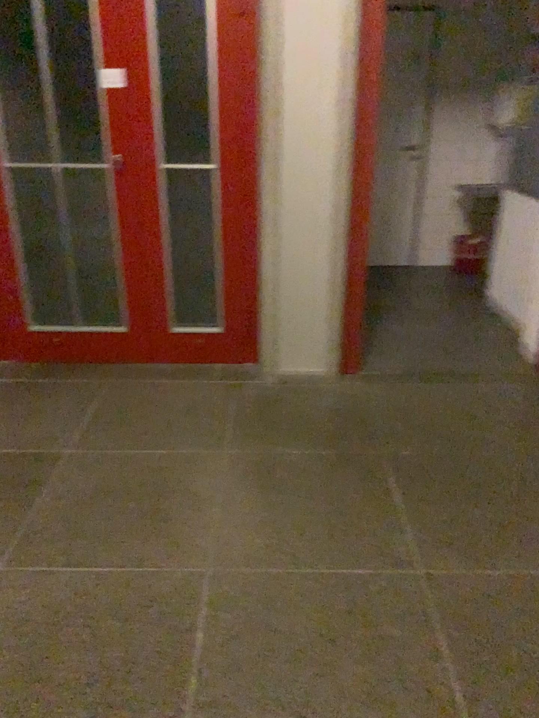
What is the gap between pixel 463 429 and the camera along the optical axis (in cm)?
269

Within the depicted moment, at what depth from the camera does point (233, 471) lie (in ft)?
7.85

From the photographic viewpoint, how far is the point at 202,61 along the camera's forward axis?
2.81 metres

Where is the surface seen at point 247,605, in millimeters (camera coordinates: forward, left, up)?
(1750, 63, -749)

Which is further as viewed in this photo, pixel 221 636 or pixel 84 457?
pixel 84 457

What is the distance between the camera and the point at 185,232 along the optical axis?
10.3 ft

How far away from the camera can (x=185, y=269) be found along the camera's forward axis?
3.21 m

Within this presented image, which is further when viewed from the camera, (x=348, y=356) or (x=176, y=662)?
(x=348, y=356)

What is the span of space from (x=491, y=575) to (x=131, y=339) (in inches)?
86.9

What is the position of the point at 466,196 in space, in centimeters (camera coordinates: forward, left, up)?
(452, -150, 118)

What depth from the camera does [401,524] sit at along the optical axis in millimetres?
2086

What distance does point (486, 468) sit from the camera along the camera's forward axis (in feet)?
7.91

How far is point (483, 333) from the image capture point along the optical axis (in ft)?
12.3

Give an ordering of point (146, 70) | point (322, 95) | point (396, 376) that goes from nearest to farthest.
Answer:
point (322, 95) < point (146, 70) < point (396, 376)

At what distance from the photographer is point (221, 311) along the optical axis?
3.29 metres

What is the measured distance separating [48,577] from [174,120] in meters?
2.15

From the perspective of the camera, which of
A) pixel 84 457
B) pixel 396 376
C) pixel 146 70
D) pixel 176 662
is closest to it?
pixel 176 662

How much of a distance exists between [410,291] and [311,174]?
2.09 meters

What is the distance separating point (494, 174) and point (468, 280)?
2.91 feet

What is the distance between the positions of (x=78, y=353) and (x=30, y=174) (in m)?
0.98

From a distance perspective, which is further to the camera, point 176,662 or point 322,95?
point 322,95

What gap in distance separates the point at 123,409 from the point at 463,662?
1.84 metres

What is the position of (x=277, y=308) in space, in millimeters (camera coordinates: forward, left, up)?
(3012, -48, 216)
